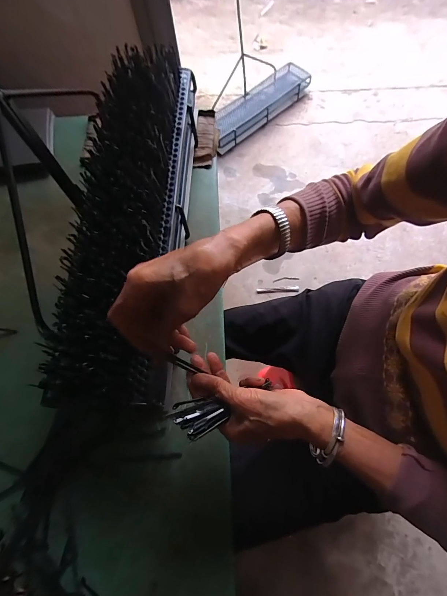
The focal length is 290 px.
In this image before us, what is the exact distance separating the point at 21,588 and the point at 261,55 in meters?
2.381

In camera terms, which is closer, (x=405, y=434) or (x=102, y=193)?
(x=405, y=434)

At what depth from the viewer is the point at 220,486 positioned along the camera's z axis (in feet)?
1.139

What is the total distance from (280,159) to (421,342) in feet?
4.676

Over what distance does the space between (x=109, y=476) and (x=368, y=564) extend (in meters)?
0.879

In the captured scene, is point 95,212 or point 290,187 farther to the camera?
point 290,187

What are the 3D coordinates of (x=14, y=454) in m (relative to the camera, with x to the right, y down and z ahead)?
(-0.303, 0.235, 0.407)

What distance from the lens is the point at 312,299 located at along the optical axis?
52.0cm

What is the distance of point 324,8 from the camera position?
7.215 ft

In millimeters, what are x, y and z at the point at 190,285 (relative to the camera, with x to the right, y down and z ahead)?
(-27, -7, 262)

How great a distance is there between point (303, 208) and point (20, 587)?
0.571 metres

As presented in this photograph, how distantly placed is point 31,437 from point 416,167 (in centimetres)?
58.6

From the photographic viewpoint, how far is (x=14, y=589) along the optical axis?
0.315 meters

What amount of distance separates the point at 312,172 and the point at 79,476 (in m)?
1.514

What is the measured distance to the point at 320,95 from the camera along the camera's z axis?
1.701 meters

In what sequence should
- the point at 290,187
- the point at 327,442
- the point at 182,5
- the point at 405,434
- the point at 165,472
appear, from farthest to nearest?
the point at 182,5 > the point at 290,187 > the point at 165,472 > the point at 405,434 > the point at 327,442

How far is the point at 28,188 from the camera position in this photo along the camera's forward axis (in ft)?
2.136

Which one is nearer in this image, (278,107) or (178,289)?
(178,289)

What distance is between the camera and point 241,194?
1.409 metres

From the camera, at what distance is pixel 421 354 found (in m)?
0.266

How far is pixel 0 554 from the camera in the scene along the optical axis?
338mm

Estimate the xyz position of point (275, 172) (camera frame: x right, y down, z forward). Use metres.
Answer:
(0.262, -0.564, 1.462)

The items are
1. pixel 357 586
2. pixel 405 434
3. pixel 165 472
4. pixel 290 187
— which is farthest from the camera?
pixel 290 187
